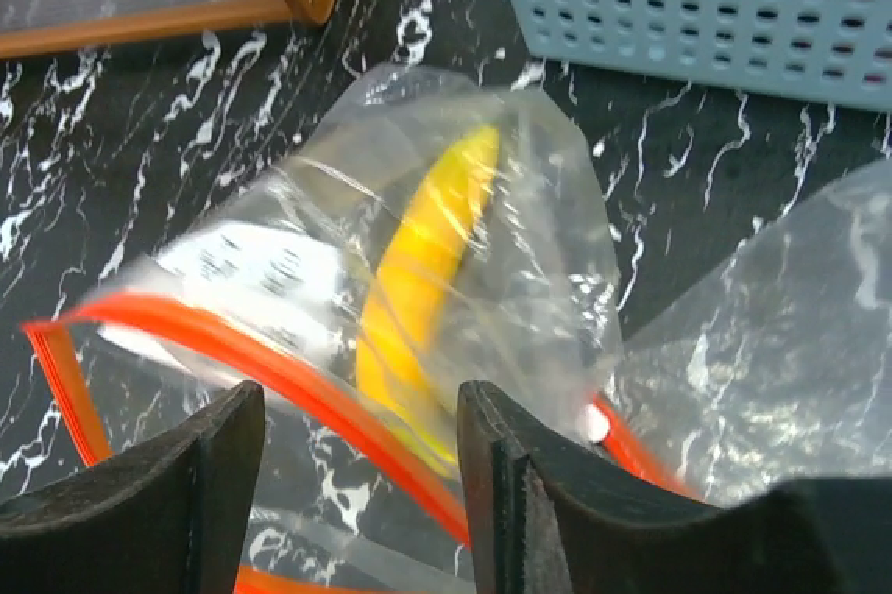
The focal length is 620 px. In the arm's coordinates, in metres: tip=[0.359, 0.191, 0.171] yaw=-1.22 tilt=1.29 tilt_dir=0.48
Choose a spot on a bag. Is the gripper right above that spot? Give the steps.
Bag: at (755, 385)
Where the gripper would land: (504, 474)
Gap right in the image ≈ 0.110 m
Gap up in the image ≈ 0.029 m
Image right, in the arm's axes = (cos(yaw), sin(yaw)) = (cos(-1.22), sin(-1.22)) = (0.344, -0.939)
Image up, in the arm's axes = (-sin(yaw), cos(yaw)) = (0.939, 0.344)
Move = gap right × image right + gap up × image up = 0.110 × (0.344, -0.939) + 0.029 × (0.939, 0.344) = (0.065, -0.093) m
Target = tip + move = (0.359, 0.191) + (0.065, -0.093) = (0.424, 0.098) m
Length of the move = √(0.065² + (-0.093)²) = 0.113 m
Lined up (within 0.02 m)? 0.113 ≥ 0.02, so no
